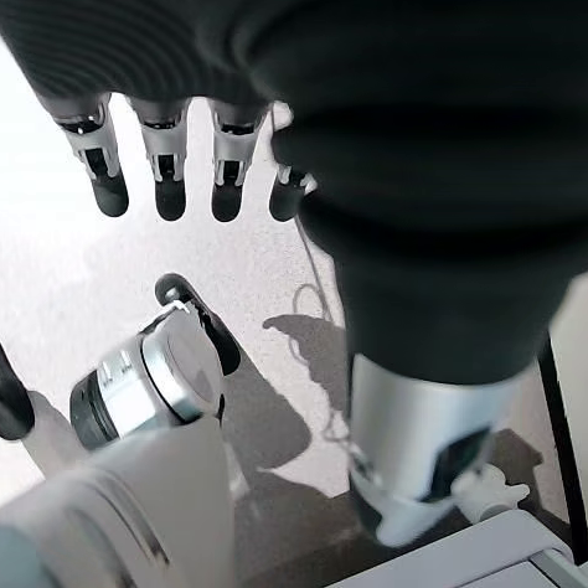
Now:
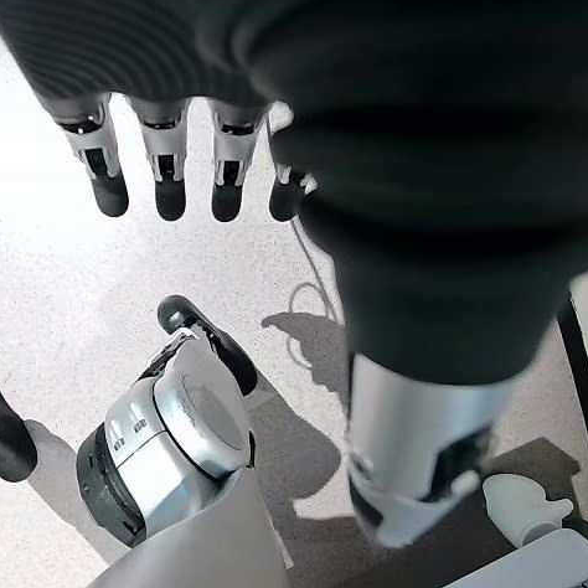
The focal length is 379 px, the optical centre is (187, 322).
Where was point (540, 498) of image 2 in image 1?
[500, 482]
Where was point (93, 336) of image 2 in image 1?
[91, 310]
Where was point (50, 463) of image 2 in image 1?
[45, 427]
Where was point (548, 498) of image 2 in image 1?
[508, 482]
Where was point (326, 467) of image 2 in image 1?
[301, 445]
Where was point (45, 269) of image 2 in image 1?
[48, 244]
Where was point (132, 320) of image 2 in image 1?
[128, 297]
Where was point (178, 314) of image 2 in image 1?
[172, 293]
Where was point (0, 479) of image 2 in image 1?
out of view
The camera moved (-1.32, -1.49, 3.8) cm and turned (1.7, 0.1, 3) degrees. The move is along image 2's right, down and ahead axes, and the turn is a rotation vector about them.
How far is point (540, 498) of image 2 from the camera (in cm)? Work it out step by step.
Match in image 1: (500, 482)
Lens distortion: small
With the camera's turn undone = (500, 482) rotated by (-1.7, -0.1, -3) degrees = (511, 478)
Disparity in x = 511 - 540 = -29 px
Pixels from centre = 511 - 187 = 324 px
Depth = (focal length * move right - pixels from centre * move ahead) / disparity = (379 * (-1.32) - 324 * 3.8) / (-29) = (-500.28 - 1231.2) / (-29) = -1731.48 / (-29) = 59.7 cm
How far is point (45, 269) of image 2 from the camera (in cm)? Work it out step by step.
Match in image 1: (48, 244)
Lens distortion: small
With the camera's turn undone = (48, 244) rotated by (-1.7, -0.1, -3) degrees = (44, 263)
Disparity in y = 263 - 269 = -6 px, too small to triangulate
Depth by eye: about 59.9 cm
